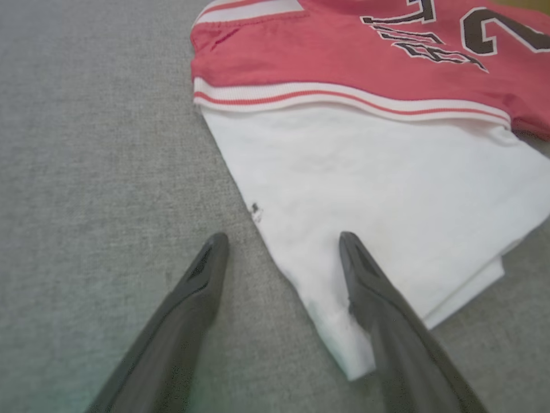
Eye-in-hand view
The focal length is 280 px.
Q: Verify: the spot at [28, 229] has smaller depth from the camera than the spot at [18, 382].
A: No
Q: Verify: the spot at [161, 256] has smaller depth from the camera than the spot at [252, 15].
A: Yes
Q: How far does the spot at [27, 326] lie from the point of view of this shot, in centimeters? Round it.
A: About 8 cm
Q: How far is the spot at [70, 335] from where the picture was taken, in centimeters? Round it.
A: About 8 cm
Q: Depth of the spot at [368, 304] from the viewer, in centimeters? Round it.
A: About 8 cm
